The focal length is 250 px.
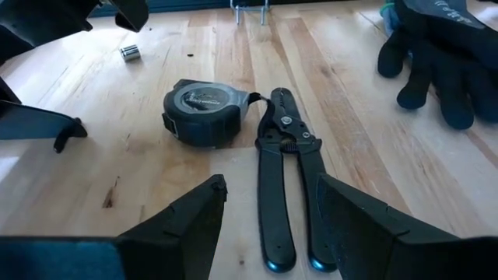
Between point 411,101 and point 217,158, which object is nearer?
point 217,158

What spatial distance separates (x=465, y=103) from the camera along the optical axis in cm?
21.3

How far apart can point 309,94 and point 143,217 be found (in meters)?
0.184

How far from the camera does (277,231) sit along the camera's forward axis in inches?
5.83

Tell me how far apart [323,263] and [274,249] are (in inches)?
1.09

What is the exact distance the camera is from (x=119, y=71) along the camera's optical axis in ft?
0.971

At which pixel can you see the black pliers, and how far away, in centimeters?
(271,184), 16.9 centimeters

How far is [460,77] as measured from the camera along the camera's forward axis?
23.7 centimetres

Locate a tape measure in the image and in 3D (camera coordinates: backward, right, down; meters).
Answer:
(204, 113), at (-0.184, -0.034, -0.021)

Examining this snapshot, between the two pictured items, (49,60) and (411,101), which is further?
(49,60)

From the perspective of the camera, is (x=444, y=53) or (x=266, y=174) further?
(x=444, y=53)

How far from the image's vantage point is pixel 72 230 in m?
0.160

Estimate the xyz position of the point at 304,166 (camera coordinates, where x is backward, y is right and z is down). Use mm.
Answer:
(-178, 38, 18)

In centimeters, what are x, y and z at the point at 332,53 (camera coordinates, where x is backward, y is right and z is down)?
(-30.8, 10.1, -10.9)

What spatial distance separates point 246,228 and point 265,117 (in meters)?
0.092

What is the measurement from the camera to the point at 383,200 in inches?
6.64

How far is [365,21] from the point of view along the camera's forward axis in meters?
0.370

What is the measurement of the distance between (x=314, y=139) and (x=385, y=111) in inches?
3.38

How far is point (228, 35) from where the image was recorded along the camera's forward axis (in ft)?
1.161
